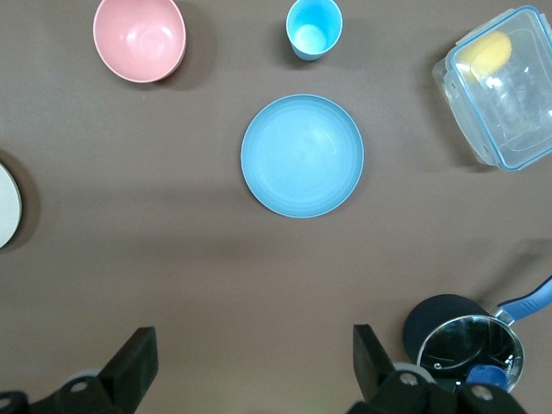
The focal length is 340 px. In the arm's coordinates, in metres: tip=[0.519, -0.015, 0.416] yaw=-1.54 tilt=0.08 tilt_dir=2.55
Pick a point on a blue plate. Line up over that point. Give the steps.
Blue plate: at (302, 147)
Spot straight below the gripper: (279, 200)
Error right in the picture ≈ 0.038 m
Error up in the picture ≈ 0.090 m
Picture right, in the arm's axes = (cos(yaw), sin(yaw)) = (cos(-1.54), sin(-1.54)) = (0.031, -1.000)
Picture up, in the arm's axes = (-sin(yaw), cos(yaw)) = (1.000, 0.031)
Move = error right × picture right + error up × picture up = 0.038 × (0.031, -1.000) + 0.090 × (1.000, 0.031) = (0.091, -0.035) m
Target = tip + move = (0.519, -0.015) + (0.091, -0.035) = (0.610, -0.050) m
Length of the move = √(0.091² + (-0.035)²) = 0.097 m
Lined up before moving (within 0.02 m)? 0.097 ≥ 0.02, so no
